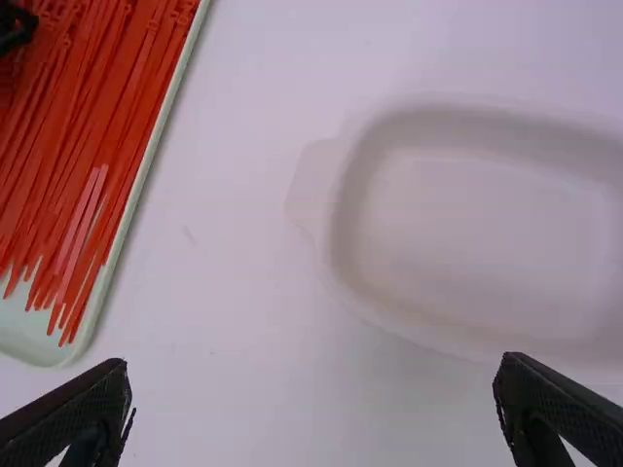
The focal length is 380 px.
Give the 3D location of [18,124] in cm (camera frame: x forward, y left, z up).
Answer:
(32.5, 25.3, 9.8)

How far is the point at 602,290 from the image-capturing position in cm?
22.4

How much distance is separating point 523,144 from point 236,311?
0.218 metres

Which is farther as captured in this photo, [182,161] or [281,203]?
[182,161]

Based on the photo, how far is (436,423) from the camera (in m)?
0.230

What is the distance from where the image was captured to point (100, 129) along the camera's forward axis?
1.019ft

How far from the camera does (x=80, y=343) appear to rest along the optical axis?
278 mm

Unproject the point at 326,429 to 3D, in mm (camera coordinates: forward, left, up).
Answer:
(242, -9, -122)

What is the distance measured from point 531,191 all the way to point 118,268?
11.75 inches

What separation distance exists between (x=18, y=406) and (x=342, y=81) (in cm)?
34.6

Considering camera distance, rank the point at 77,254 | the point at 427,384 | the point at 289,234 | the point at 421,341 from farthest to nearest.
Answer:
1. the point at 77,254
2. the point at 289,234
3. the point at 427,384
4. the point at 421,341

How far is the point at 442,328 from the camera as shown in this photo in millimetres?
222

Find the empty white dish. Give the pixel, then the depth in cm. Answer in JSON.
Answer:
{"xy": [467, 234], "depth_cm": 24.5}

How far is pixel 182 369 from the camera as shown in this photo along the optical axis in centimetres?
26.7

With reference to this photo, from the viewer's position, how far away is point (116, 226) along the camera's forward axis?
0.293 metres

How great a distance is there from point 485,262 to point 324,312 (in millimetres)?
108

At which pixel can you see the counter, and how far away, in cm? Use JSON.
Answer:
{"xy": [244, 341], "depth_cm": 26.2}

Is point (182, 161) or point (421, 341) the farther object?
point (182, 161)

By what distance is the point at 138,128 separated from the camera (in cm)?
30.3
